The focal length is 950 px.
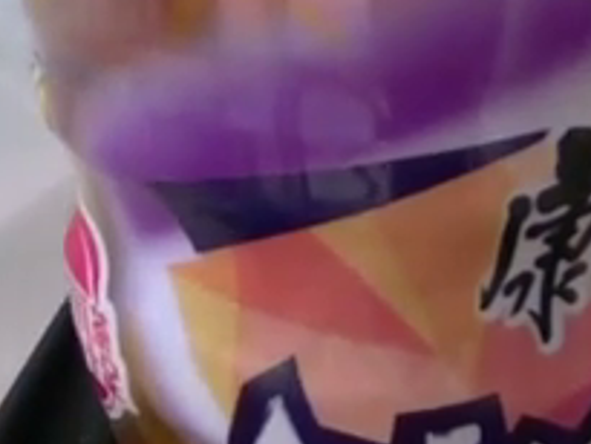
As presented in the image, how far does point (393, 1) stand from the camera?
5.7cm

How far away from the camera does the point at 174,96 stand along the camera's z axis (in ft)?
0.206

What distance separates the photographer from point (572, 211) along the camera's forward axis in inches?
2.50

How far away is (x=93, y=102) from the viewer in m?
0.067

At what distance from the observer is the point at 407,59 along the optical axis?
58mm

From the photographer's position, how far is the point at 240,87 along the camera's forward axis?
0.061 meters

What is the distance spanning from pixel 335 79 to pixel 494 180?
12mm

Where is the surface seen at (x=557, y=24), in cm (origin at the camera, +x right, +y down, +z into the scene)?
(1.6, -1.2, 5.8)

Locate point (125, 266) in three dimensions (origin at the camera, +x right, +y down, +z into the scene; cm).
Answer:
(-1.3, 0.4, 7.2)

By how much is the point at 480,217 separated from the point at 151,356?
0.028 metres

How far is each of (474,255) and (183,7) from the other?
2.5cm

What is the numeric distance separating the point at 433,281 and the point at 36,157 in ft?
0.299

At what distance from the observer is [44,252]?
0.509 feet

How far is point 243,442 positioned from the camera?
7.2 centimetres

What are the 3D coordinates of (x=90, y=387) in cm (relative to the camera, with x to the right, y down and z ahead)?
(-2.1, 1.7, 9.6)

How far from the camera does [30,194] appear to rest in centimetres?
14.5

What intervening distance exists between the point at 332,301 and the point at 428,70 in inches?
0.67
